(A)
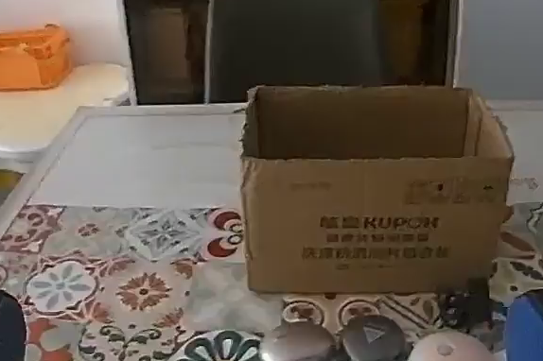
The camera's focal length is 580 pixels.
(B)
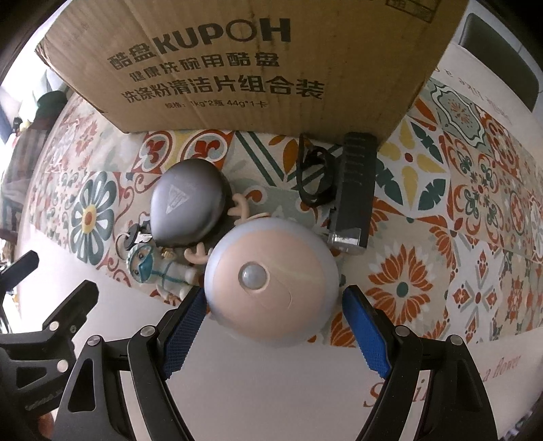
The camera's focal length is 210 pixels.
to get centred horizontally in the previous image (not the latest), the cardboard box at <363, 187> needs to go left.
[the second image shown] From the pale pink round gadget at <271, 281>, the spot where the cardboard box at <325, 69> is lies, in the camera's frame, 2.3 centimeters to the right, 9.4 centimeters up and 2.1 centimeters back.
